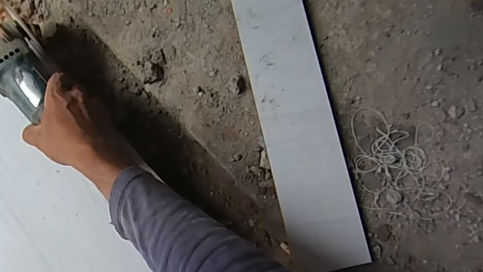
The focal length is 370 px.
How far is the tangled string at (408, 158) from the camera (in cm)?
50.3
